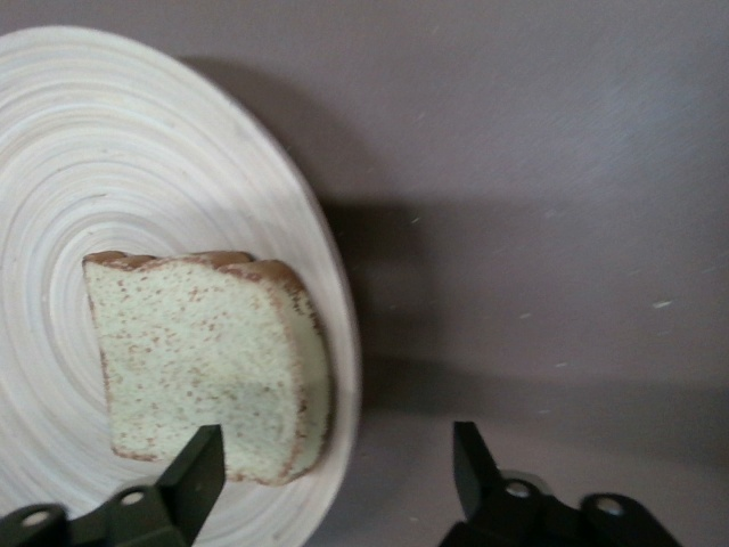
Judging from the image, how far is the spot at <106, 161> from the spot at <228, 339>? Measure in mm. -> 119 mm
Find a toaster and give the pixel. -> not found
What is the true 3D distance from the spot at <426, 522> to the spot at <591, 34>? Measure in mm. -> 246 mm
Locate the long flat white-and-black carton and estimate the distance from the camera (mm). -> can't see any long flat white-and-black carton
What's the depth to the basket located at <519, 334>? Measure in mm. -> not in the image
Does this frame include the toast? Yes or no? -> yes
